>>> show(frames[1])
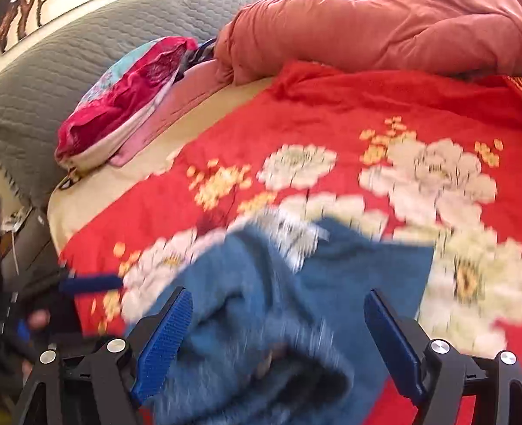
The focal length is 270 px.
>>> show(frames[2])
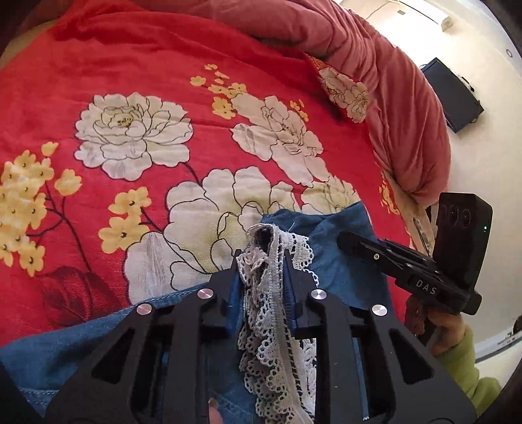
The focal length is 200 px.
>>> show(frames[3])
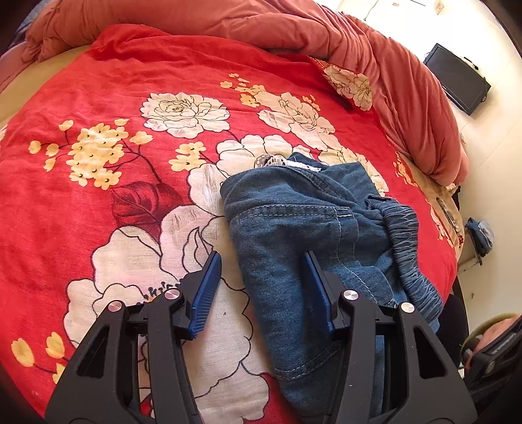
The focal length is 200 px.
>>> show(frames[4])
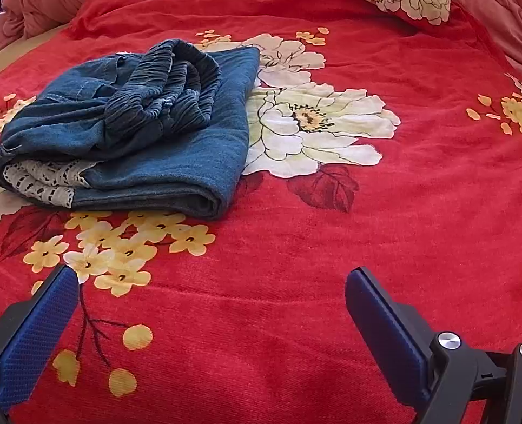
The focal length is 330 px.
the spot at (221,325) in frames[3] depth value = 9.3 cm
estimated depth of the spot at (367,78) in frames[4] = 31.3 cm
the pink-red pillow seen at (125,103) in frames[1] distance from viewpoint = 69.4 cm
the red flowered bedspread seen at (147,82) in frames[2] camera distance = 16.1 cm
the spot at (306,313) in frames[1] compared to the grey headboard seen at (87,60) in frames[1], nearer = The spot at (306,313) in frames[1]
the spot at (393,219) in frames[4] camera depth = 17.6 cm
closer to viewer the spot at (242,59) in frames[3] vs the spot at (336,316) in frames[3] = The spot at (336,316) in frames[3]
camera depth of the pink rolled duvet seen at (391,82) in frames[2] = 40.7 cm
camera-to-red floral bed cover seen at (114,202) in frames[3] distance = 11.4 cm
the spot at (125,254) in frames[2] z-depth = 9.1 cm
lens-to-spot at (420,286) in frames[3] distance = 10.5 cm
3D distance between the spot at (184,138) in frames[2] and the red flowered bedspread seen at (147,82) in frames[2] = 9.7 cm
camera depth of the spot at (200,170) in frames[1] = 43.7 cm
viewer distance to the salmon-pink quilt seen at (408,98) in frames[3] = 42.6 cm
